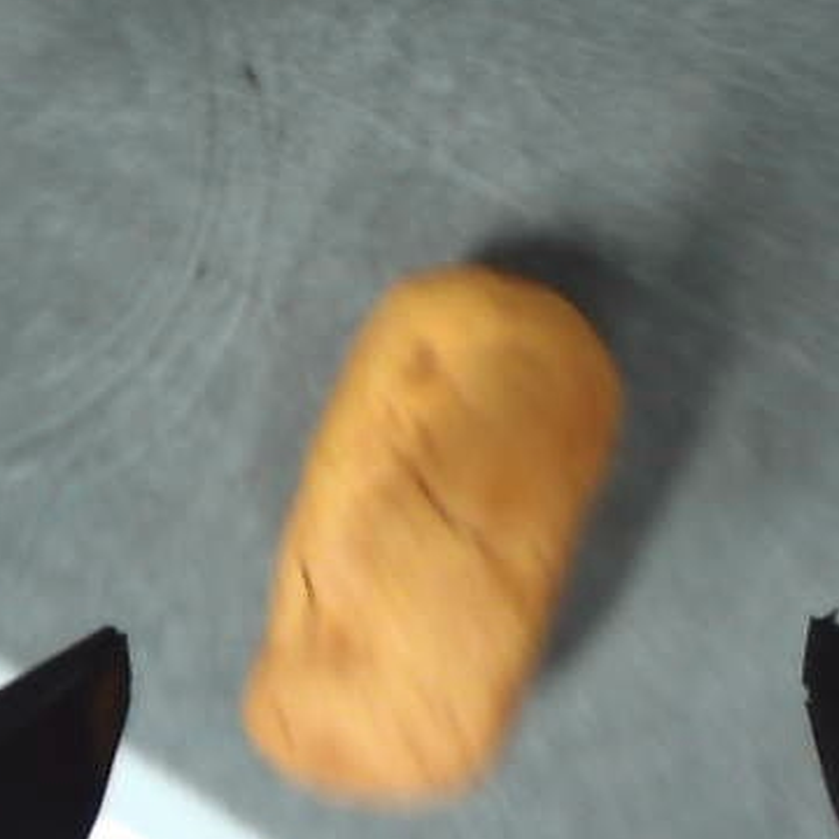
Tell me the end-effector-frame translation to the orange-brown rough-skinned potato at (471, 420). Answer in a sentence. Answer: That's 0 centimetres to the left, 1 centimetre up and 5 centimetres forward.
